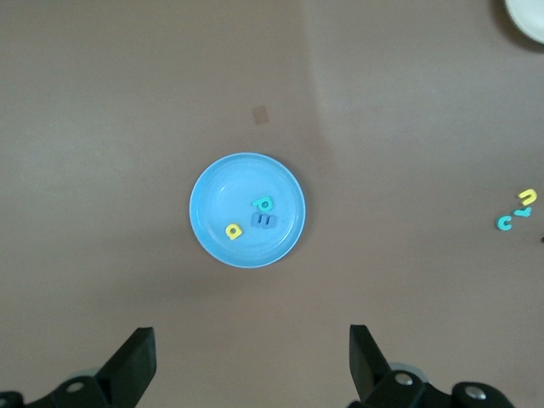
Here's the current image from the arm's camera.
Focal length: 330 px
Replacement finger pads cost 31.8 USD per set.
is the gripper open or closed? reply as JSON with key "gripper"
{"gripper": "open"}

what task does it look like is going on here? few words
sorting toy letters onto a plate

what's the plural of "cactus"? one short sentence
The plural of "cactus" is "cacti" or "cactuses".

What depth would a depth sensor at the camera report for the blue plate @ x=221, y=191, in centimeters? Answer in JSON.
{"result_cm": 57.5}

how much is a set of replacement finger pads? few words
31.8 USD

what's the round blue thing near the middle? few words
a blue plate

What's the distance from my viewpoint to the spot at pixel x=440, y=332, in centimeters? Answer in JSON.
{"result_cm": 59.7}

